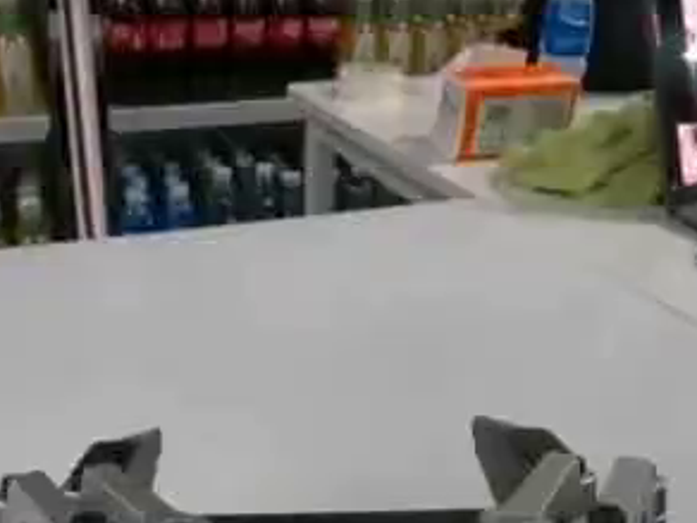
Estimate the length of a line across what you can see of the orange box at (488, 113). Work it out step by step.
Actual size ≈ 15.3 cm
Edges: (440, 113), (571, 113)
Size in pixels = 571 - 440 = 131 px
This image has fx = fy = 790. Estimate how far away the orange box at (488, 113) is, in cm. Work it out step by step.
Depth = focal length × actual size / size in pixels = 790 × 15.3 / 131 = 92.3 cm
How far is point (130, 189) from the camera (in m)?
1.451
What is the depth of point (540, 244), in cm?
67.9
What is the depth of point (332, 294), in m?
0.579
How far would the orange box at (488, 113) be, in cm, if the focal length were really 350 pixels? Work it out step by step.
Depth = focal length × actual size / size in pixels = 350 × 15.3 / 131 = 40.9 cm
